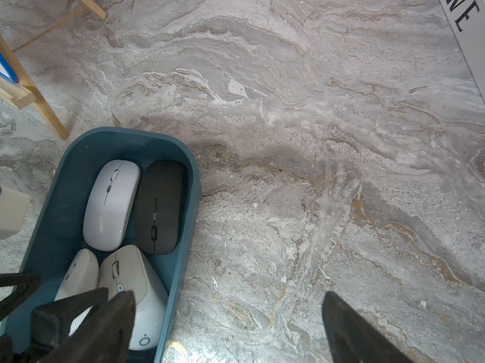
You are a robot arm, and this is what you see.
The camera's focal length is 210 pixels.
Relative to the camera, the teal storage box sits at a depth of 263 millimetres.
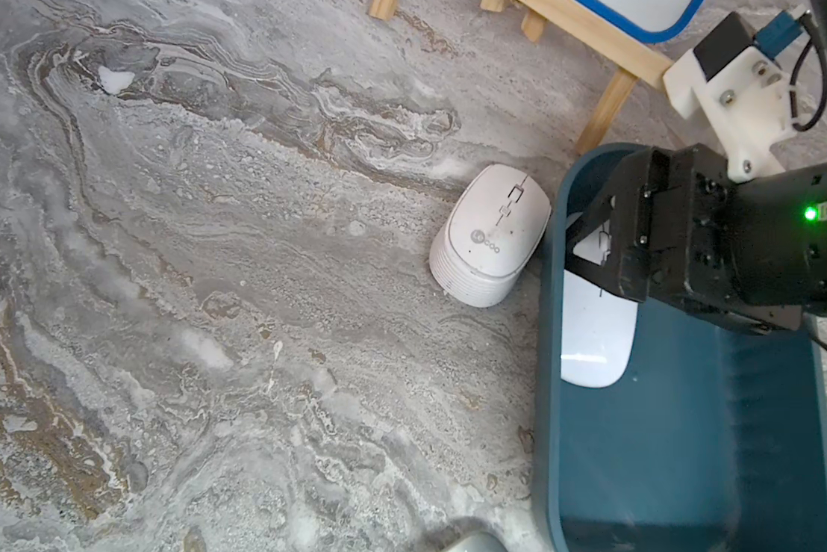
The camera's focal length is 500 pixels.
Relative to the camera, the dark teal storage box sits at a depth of 322 millimetres.
